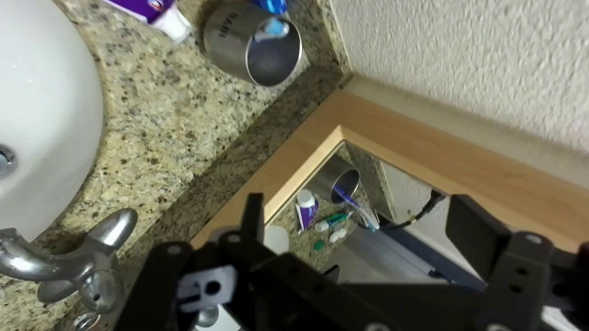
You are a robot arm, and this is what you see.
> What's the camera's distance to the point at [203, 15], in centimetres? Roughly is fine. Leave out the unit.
42
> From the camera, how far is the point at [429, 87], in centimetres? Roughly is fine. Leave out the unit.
47
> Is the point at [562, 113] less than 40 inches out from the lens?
Yes
